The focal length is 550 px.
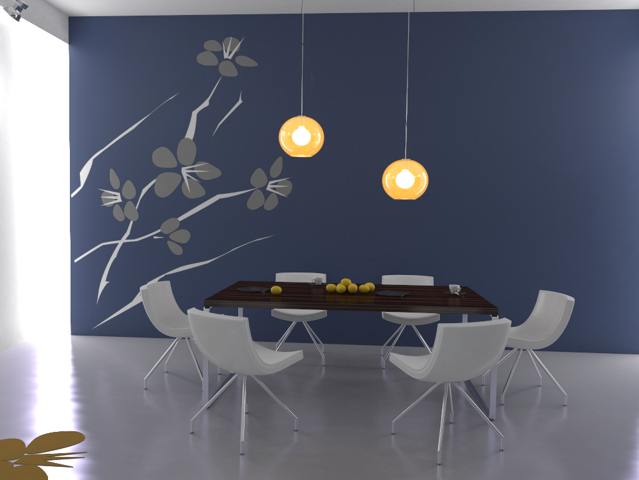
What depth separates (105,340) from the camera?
5.96 metres

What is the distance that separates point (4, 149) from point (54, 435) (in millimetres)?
3264

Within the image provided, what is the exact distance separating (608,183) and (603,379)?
203 centimetres

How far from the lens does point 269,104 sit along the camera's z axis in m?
5.90

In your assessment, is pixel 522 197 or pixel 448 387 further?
pixel 522 197

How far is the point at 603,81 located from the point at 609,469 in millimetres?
4029

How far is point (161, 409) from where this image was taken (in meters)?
3.94

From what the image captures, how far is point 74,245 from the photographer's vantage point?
6.15m

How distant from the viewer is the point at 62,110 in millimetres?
6394

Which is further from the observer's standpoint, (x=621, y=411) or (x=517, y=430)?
(x=621, y=411)

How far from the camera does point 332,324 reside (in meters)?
5.96

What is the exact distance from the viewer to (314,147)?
14.0 feet

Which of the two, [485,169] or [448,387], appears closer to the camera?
[448,387]

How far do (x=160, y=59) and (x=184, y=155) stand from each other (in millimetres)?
1057

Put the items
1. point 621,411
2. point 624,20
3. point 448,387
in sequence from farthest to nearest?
point 624,20 → point 621,411 → point 448,387

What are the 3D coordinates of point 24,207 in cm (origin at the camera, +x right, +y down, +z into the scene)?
(-309, -34, 580)

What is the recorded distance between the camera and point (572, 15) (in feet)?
18.4

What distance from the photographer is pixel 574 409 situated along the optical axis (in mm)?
4058

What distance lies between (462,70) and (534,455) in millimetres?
3905

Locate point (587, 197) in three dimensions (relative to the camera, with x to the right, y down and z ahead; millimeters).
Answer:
(2753, -439, 5685)

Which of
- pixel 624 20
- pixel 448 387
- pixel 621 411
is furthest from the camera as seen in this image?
pixel 624 20

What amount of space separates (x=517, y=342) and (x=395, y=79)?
303 centimetres

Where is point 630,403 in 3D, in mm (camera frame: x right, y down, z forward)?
(2367, 1242, 4211)
